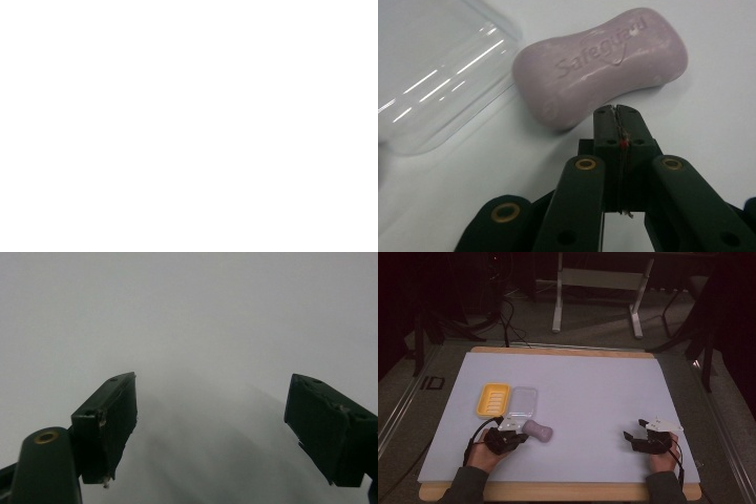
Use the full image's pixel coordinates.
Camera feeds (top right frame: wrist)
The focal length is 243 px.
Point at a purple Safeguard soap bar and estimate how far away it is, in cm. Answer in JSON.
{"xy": [601, 65], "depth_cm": 11.9}
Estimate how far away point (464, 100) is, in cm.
14.0
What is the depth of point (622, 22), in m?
0.130
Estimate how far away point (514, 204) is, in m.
0.061
